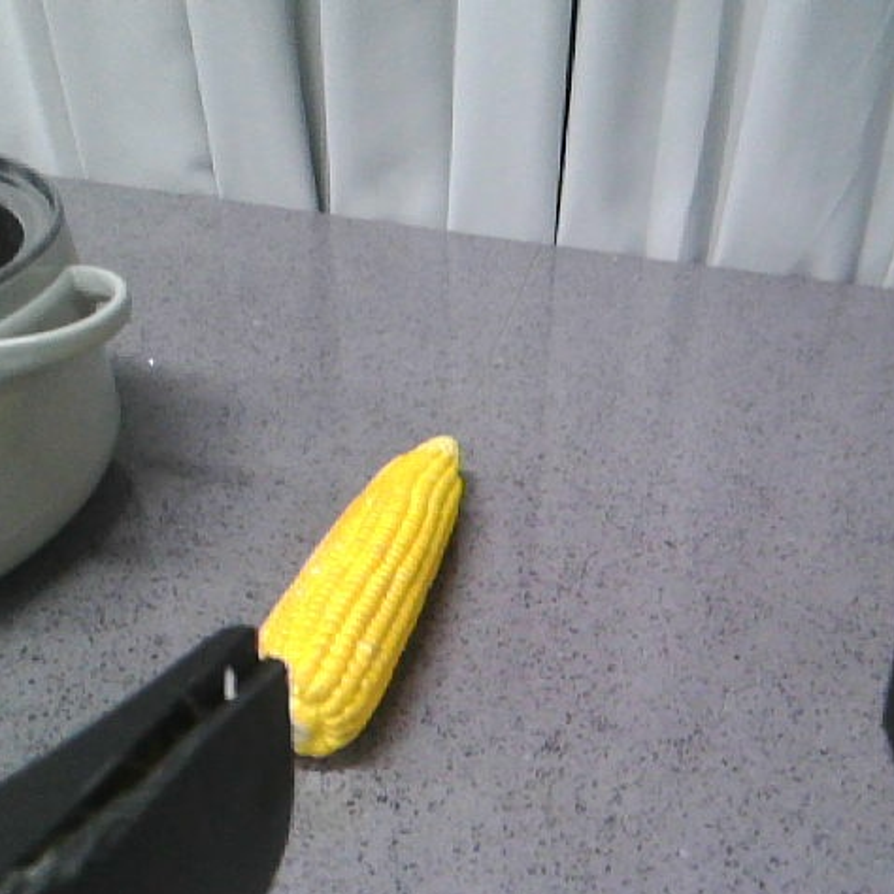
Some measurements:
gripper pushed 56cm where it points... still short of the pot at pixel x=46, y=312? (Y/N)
N

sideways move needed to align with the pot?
left by 20.0cm

